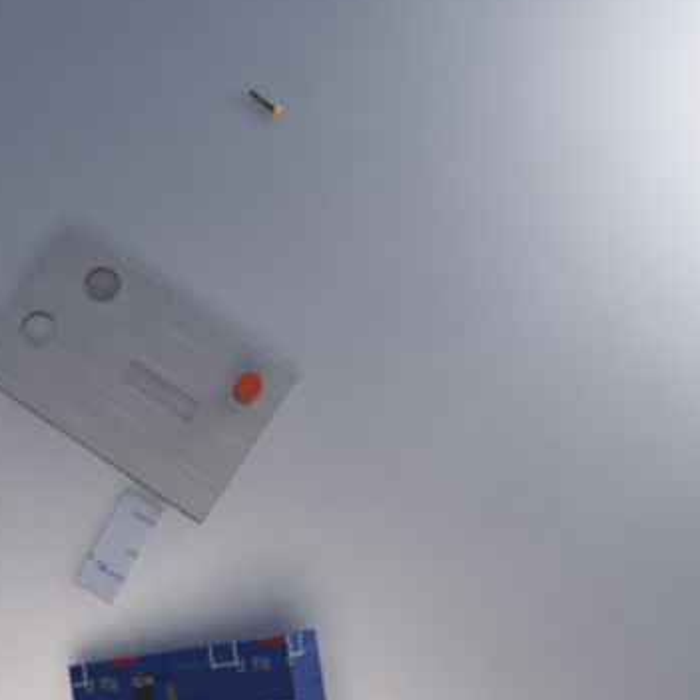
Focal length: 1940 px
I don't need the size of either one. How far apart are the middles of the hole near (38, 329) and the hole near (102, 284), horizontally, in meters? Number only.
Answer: 0.044
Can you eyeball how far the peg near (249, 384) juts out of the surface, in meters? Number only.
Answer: 0.039
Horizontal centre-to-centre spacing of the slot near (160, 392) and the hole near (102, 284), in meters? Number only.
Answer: 0.071
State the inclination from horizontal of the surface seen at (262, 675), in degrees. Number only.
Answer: 29
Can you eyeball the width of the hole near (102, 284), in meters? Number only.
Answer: 0.021
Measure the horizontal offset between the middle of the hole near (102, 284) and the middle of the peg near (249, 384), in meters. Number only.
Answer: 0.103
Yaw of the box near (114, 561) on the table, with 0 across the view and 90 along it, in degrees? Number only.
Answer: 61
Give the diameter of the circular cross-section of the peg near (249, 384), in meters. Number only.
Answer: 0.014
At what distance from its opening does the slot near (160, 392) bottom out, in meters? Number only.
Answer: 0.005
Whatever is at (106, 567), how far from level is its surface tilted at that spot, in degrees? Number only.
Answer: 0
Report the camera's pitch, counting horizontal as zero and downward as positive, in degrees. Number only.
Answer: 80
